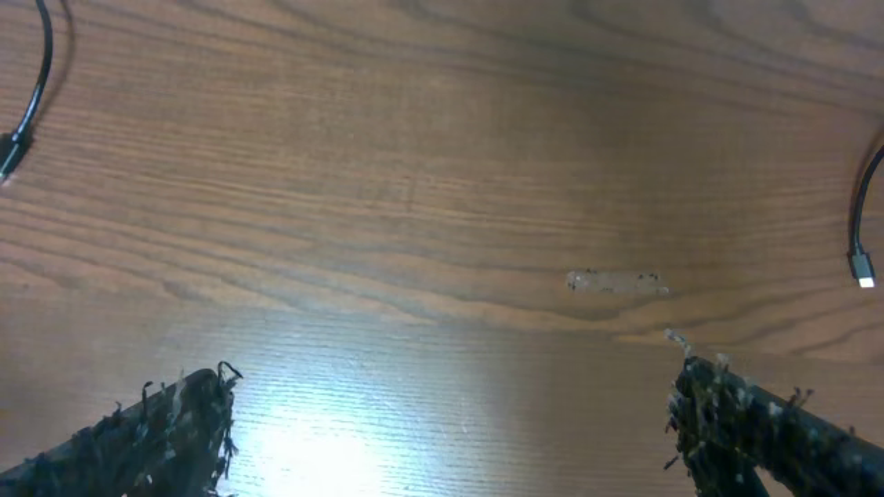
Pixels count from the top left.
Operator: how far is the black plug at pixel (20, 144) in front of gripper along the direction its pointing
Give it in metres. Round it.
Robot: It's 0.26 m.
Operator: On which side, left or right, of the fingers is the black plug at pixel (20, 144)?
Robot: Left, no doubt.
